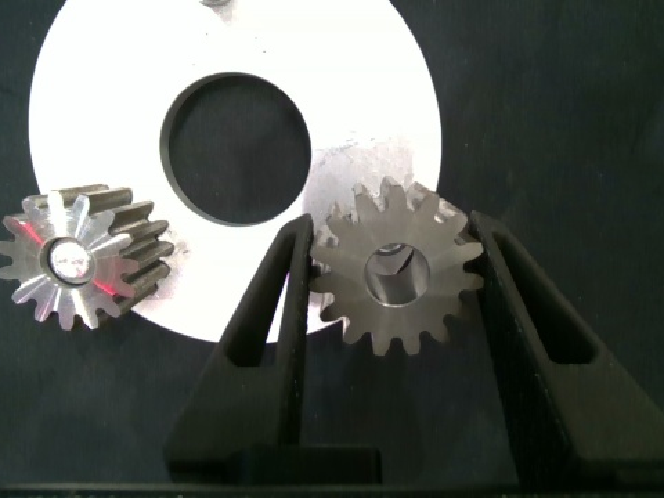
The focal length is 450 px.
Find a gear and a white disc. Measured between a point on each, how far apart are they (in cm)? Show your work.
Gear: at (87, 269), depth ~ 12.7 cm
White disc: at (134, 50), depth ~ 14.1 cm
Gap in the image plane ~ 6.9 cm
Depth gap = 14.1 - 12.7 = 1.4 cm
Total distance = sqrt(gap in the image plane**2 + depth gap**2) = sqrt(6.9**2 + 1.4**2) = 7.0 cm
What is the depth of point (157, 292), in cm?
15.8
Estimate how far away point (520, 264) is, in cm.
9.7
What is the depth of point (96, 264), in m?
0.126
